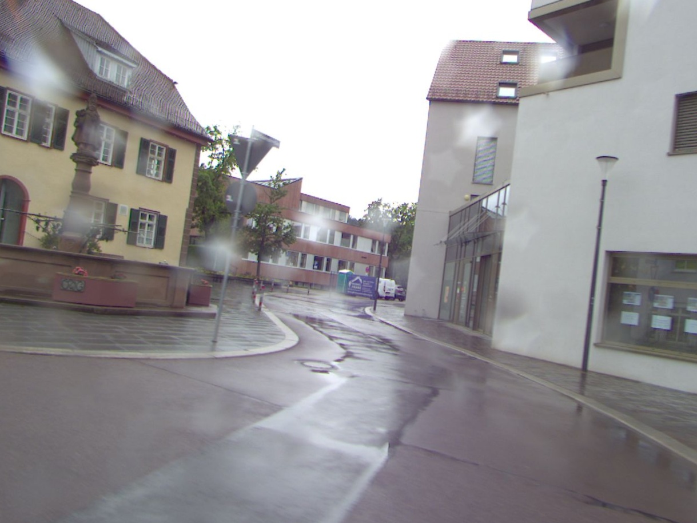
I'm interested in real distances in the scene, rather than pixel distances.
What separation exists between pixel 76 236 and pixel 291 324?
226 inches

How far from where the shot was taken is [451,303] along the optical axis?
25831 mm

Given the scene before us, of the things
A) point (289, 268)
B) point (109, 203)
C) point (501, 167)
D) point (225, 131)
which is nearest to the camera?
point (109, 203)

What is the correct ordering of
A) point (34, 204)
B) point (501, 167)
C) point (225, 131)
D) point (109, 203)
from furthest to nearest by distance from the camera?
point (225, 131), point (501, 167), point (109, 203), point (34, 204)

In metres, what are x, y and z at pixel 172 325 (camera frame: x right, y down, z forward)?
(-3.40, 1.20, 10.99)

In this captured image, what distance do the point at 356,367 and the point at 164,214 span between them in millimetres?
19856

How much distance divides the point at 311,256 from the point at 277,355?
2168 inches

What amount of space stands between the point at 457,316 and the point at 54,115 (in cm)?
1815

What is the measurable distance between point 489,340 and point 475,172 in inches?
516

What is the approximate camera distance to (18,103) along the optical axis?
20.9m

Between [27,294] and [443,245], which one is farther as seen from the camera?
[443,245]

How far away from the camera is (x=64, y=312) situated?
10473 mm

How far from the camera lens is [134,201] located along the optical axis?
25302 mm

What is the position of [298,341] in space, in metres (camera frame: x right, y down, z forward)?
(-1.03, 1.59, 11.69)

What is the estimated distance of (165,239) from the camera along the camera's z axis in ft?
87.8

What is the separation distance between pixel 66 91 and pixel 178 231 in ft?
25.7

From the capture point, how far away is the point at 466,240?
24573 mm

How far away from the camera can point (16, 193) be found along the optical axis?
2220 cm

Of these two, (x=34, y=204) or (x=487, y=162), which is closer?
(x=34, y=204)

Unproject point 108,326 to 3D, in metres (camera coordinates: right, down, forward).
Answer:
(-4.11, 1.08, 9.73)

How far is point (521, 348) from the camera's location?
15402 millimetres

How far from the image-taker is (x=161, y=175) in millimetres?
26546

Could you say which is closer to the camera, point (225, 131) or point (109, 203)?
point (109, 203)
